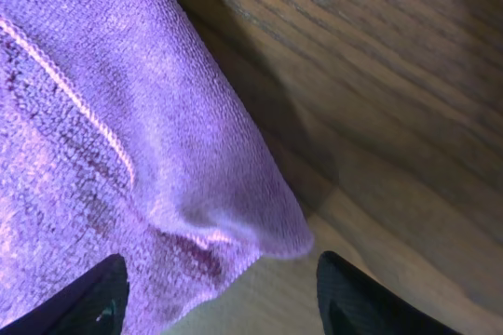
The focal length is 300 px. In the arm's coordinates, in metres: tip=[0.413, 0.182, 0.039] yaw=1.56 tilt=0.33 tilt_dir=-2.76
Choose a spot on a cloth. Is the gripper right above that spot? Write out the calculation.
Cloth: at (96, 157)
Spot straight below the gripper: (230, 226)
Error right in the picture ~ -0.058 m
Error up in the picture ~ 0.033 m
Picture right, in the arm's axes = (cos(yaw), sin(yaw)) = (cos(1.56), sin(1.56)) = (0.011, 1.000)
Picture up, in the arm's axes = (-sin(yaw), cos(yaw)) = (-1.000, 0.011)
Move = error right * picture right + error up * picture up = -0.058 * (0.011, 1.000) + 0.033 * (-1.000, 0.011) = (-0.034, -0.058) m
Target = tip + move = (0.413, 0.182) + (-0.034, -0.058) = (0.379, 0.124) m
Distance to move = sqrt((-0.034)**2 + (-0.058)**2) = 0.067 m
Lined up (within 0.02 m)? 0.067 >= 0.02, so no
